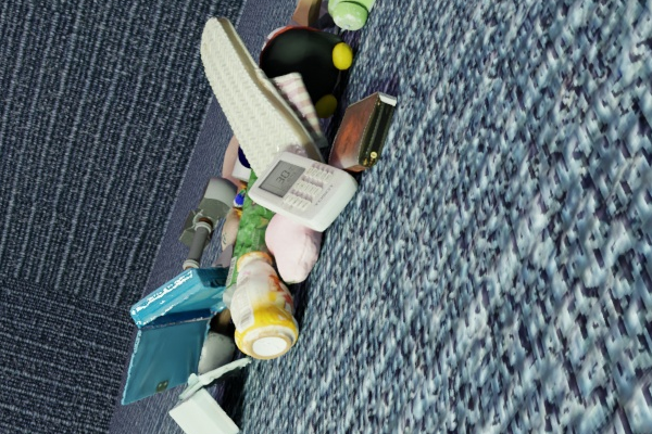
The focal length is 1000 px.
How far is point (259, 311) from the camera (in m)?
0.957
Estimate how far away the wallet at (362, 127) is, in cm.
92.6
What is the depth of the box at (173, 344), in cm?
114.7
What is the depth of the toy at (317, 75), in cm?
115.3
